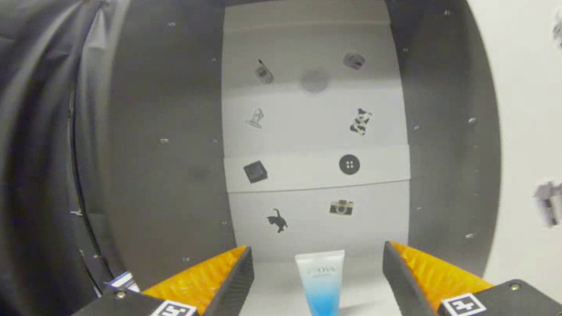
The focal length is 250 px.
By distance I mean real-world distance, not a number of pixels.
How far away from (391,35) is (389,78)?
118mm

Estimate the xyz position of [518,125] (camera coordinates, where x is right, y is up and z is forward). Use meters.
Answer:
(0.198, 0.030, 0.143)

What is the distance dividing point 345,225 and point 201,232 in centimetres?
26.6

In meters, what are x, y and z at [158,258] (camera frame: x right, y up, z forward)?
(-0.129, -0.118, 0.221)

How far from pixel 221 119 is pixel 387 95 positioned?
0.32 metres

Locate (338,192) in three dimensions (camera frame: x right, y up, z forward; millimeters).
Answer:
(105, -73, 460)

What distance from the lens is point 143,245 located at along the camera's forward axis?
0.20 metres

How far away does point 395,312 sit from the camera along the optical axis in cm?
24.7

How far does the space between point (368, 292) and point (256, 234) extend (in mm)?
241

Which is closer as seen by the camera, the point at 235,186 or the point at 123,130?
the point at 123,130

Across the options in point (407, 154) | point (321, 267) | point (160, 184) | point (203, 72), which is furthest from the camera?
point (407, 154)

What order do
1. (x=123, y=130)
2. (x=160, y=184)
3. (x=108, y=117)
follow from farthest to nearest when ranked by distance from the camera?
1. (x=160, y=184)
2. (x=123, y=130)
3. (x=108, y=117)

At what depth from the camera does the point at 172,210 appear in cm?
26.9

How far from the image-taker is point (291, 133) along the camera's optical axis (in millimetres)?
464

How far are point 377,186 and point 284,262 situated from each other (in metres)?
0.25

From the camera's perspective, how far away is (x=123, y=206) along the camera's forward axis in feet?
0.61

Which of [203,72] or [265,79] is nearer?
[203,72]

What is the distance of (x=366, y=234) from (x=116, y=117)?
1.512 ft

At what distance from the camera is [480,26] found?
0.16 m

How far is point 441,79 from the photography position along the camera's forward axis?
280mm

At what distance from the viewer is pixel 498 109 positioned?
0.559ft

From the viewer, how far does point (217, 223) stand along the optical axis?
401mm

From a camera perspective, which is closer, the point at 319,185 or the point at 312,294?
the point at 312,294
